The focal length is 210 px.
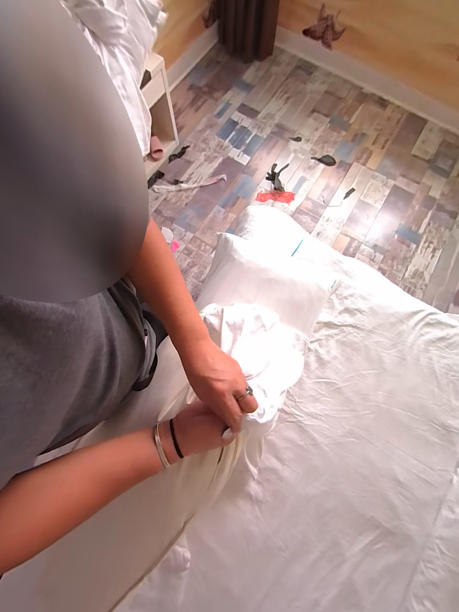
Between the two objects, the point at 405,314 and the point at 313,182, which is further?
the point at 313,182

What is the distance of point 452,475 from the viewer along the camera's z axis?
69.0 cm

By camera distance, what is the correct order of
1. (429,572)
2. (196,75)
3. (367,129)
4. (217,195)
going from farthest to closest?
(196,75)
(367,129)
(217,195)
(429,572)

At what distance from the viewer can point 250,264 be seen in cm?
67.0

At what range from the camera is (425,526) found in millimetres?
651

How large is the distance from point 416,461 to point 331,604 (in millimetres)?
490

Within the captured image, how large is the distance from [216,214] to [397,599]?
180.2 centimetres

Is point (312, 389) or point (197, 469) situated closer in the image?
point (197, 469)

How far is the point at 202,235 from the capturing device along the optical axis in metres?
1.432

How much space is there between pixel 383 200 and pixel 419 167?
39.4cm

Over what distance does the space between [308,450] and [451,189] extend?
2.076m

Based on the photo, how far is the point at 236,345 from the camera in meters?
0.369

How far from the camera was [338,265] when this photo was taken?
0.836 metres

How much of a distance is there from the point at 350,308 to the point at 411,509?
66.1cm

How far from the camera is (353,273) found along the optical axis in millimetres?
828

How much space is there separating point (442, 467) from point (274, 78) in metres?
2.775

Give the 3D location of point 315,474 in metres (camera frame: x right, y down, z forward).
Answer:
(0.279, 0.549, 0.681)

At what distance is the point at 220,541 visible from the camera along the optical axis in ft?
2.087

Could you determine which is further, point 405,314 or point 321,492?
point 405,314

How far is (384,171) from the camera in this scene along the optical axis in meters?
1.566

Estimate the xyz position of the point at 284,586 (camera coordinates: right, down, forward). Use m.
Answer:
(0.163, 0.825, 0.615)

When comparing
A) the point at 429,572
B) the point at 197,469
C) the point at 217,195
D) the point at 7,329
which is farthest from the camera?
the point at 217,195

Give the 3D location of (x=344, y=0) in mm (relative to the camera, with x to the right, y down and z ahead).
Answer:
(841, -2237, 1531)
